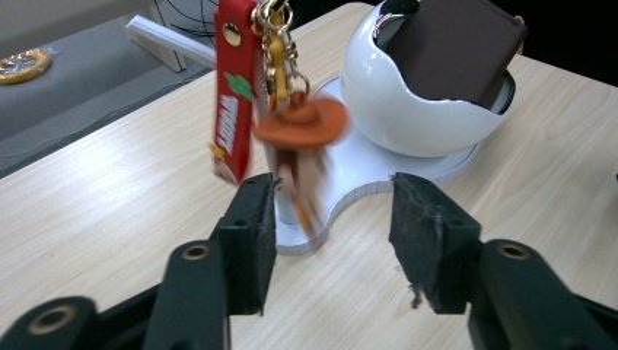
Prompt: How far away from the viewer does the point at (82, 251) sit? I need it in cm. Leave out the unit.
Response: 24.5

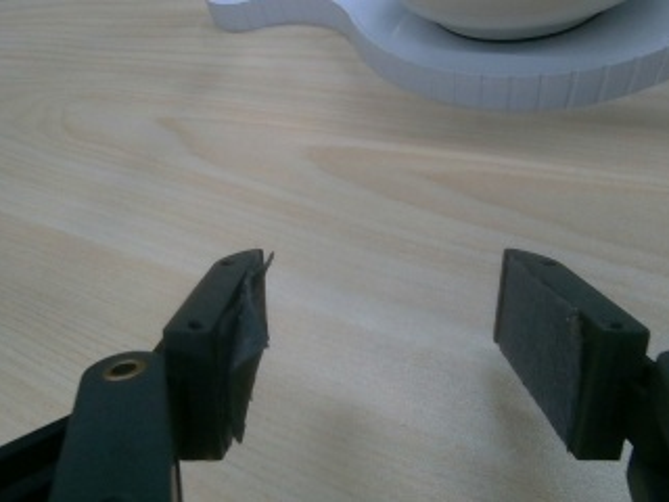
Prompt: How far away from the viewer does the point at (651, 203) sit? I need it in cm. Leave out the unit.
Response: 13.5

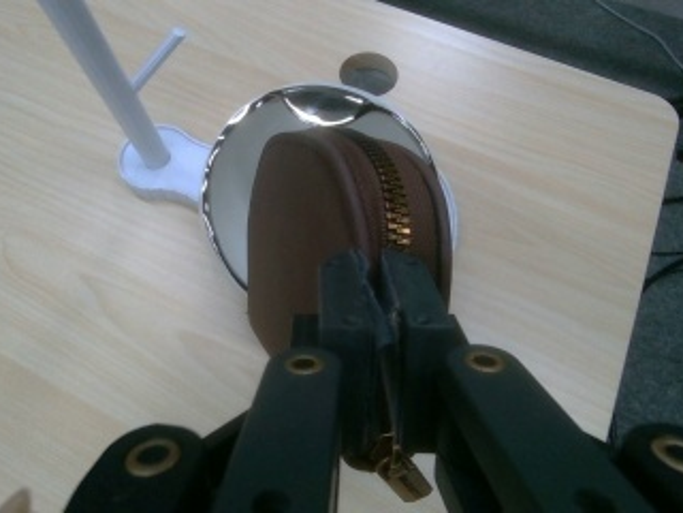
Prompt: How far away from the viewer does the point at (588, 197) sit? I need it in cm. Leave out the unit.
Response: 35.6

